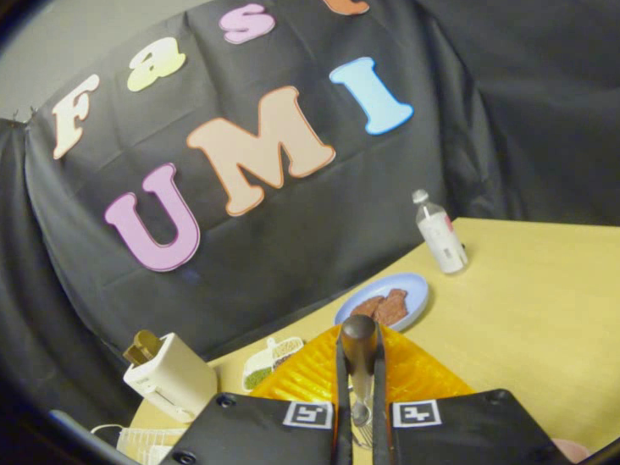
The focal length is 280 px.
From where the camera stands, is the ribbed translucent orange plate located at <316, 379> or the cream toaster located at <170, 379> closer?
The ribbed translucent orange plate.
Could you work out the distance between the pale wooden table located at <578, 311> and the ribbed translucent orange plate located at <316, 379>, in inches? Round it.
14 in.
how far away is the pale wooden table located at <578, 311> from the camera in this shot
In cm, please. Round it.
21 cm.
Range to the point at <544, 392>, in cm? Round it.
16 cm.
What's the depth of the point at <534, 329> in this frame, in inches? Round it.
10 in.
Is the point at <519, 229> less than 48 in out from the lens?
Yes.
